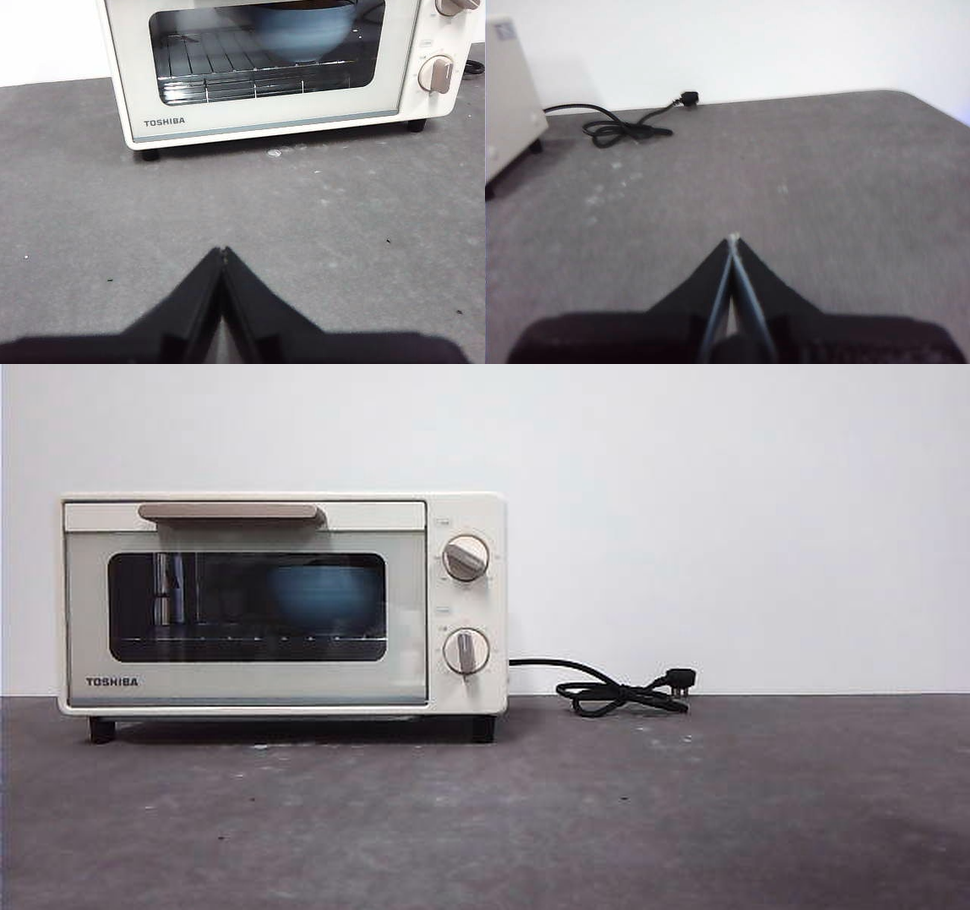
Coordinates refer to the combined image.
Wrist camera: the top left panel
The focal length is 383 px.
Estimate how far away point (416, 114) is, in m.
0.42
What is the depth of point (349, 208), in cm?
33.7
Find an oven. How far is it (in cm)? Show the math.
Position in the image: (274, 105)
Opposite edges: (111, 70), (464, 70)
Apparent size = 464 - 111 = 353 px
Actual size ≈ 35.2 cm
Distance = focal length × actual size / apparent size = 383 × 35.2 / 353 = 38.2 cm
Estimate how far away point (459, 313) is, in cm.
24.1
